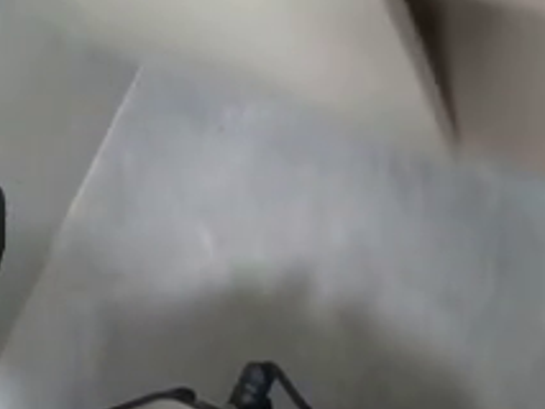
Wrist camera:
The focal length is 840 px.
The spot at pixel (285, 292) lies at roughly 87.7 cm from the camera.
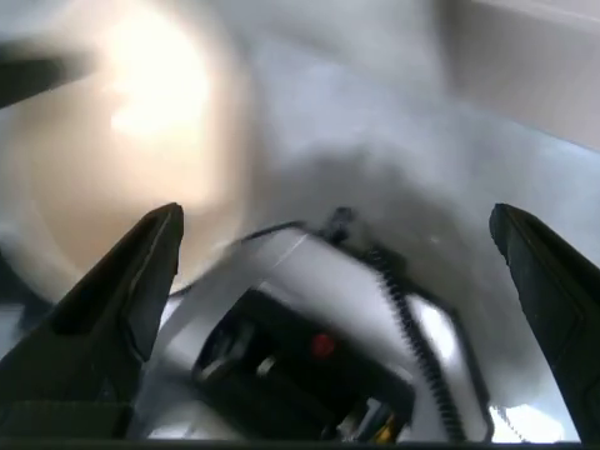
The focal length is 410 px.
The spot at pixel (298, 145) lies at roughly 80.2 cm from the camera.
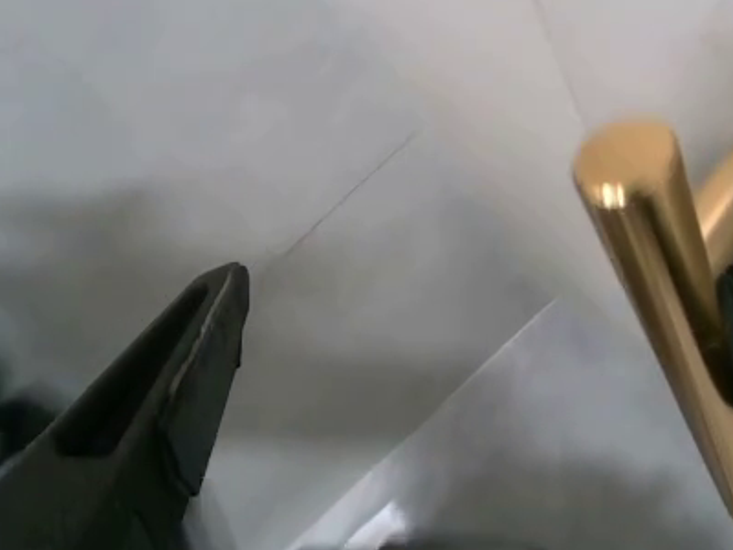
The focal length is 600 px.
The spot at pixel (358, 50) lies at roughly 57.1 cm from the camera.
